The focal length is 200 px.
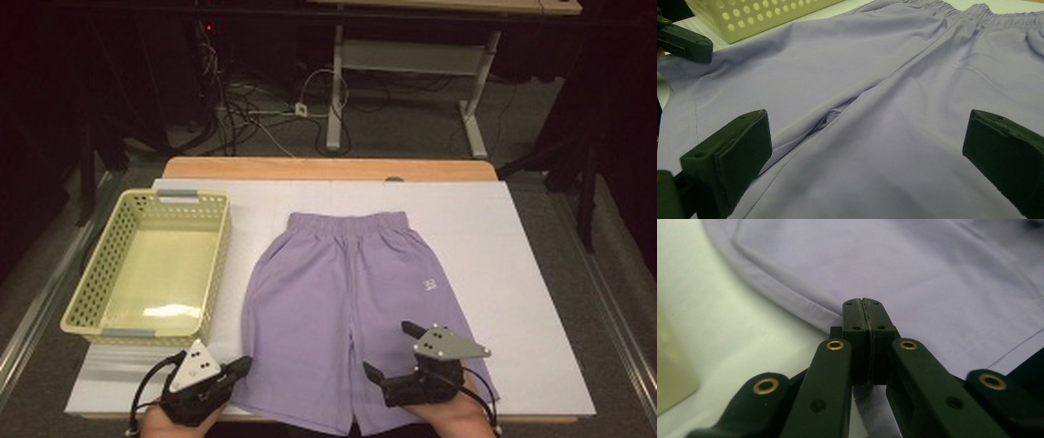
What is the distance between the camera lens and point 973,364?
5.11 inches

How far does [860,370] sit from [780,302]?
81 mm

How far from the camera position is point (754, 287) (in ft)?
0.49

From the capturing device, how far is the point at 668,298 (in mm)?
140

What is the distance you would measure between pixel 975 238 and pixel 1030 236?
0.216 ft

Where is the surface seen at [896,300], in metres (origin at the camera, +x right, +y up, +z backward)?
(0.036, 0.022, -0.156)

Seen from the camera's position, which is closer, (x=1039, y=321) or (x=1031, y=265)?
(x=1039, y=321)

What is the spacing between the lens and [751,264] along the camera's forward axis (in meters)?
0.16

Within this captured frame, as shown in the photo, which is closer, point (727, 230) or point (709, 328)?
point (709, 328)

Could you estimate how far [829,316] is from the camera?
0.430 ft

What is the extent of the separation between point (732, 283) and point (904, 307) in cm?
13.3

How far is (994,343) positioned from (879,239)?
139 millimetres

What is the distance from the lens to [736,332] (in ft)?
0.42

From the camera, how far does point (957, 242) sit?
0.657 feet

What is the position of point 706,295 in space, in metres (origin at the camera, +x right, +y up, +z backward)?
(-0.106, 0.025, -0.144)

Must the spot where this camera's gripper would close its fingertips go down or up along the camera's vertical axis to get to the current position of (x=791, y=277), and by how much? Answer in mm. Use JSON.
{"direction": "up", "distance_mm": 35}

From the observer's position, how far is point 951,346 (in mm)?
137

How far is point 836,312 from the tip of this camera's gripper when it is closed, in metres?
0.03

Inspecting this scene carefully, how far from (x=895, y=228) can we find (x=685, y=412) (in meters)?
0.23

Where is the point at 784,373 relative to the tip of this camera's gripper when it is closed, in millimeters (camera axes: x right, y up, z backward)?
(-43, -31, -9)

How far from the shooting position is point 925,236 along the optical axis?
0.21m

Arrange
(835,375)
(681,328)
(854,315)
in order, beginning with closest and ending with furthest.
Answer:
(835,375) < (854,315) < (681,328)

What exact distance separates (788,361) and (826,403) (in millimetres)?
75

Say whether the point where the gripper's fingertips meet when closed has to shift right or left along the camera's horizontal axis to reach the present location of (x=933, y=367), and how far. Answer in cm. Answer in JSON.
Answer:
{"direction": "right", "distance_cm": 2.3}

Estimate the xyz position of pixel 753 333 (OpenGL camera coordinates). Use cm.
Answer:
(-6.4, -0.3, -13.0)

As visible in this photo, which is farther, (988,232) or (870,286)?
(988,232)

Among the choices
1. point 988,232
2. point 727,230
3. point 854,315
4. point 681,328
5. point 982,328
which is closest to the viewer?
point 854,315
